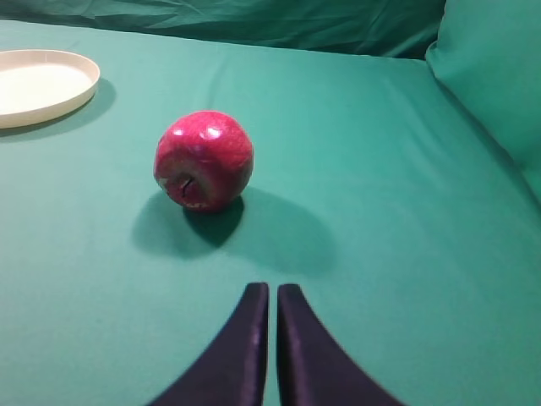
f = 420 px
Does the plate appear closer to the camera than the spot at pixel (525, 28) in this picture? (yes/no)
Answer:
no
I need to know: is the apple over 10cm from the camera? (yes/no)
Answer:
yes
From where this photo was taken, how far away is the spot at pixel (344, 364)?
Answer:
The camera is 7.8cm from the spot at pixel (344, 364).
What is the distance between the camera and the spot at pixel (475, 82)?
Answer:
Around 49.9cm.
